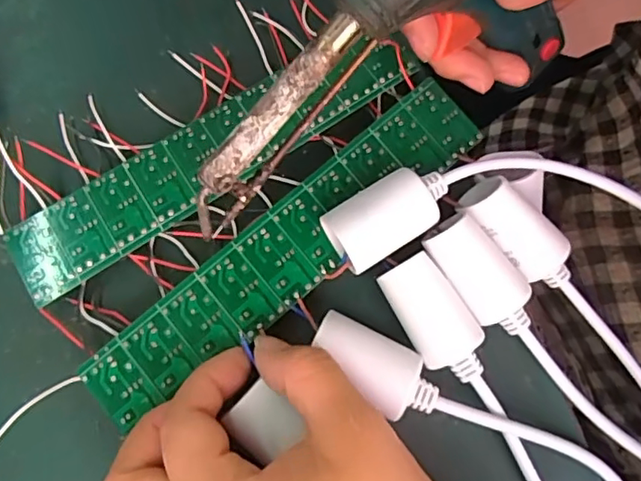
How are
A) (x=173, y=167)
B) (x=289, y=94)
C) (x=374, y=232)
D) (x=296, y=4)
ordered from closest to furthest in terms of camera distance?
(x=289, y=94)
(x=374, y=232)
(x=173, y=167)
(x=296, y=4)

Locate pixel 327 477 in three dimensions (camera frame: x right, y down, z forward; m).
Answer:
(0.001, 0.070, 0.178)

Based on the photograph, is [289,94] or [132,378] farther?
[132,378]

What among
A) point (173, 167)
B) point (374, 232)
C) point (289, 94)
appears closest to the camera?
point (289, 94)

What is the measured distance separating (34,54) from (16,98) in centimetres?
2.8

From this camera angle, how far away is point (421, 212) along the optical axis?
0.753ft

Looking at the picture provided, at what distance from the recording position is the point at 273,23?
0.274m

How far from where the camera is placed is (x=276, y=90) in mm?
198

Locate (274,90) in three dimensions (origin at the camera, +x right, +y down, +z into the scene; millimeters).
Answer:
(-17, -55, 198)

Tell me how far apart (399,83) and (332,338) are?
123 millimetres

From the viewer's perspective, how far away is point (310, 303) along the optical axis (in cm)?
24.4

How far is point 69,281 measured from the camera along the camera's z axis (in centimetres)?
23.7

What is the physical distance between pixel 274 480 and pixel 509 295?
116mm

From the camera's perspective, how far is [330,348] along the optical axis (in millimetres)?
222

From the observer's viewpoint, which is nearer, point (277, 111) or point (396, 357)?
point (277, 111)

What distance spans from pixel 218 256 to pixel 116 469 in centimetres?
8.6

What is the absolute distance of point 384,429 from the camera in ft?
0.631

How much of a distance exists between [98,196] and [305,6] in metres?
0.143

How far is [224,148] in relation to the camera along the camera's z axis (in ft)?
0.671

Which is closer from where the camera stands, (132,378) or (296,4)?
(132,378)

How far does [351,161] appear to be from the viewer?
25.0 centimetres

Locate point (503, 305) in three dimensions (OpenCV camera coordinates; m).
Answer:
(0.072, 0.025, 0.231)

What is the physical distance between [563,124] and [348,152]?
21.0 centimetres
